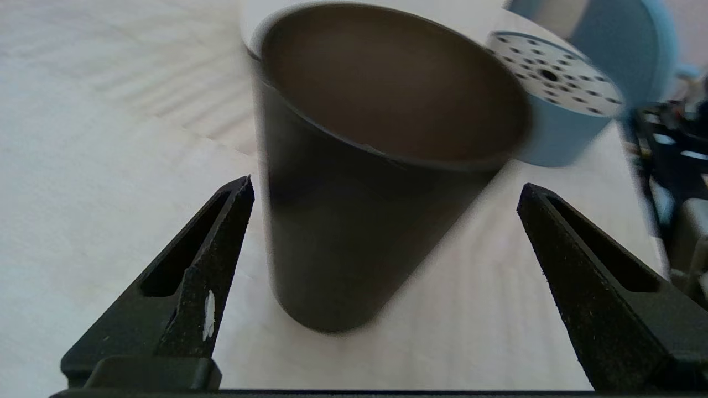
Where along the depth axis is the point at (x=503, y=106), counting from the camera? around 11.8 centimetres
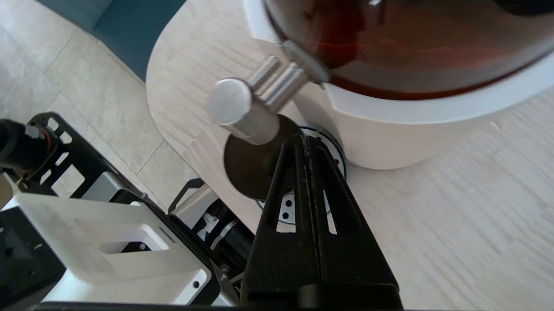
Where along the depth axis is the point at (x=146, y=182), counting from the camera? around 131.5 centimetres
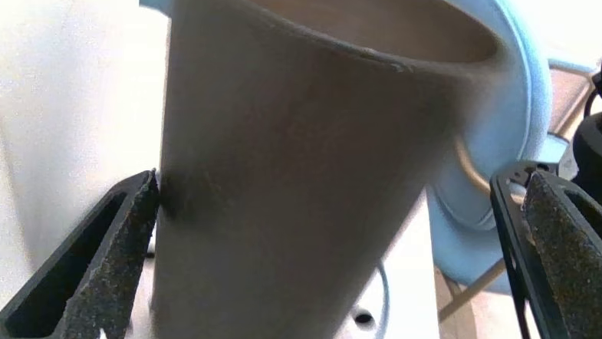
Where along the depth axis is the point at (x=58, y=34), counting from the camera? around 14.4 centimetres
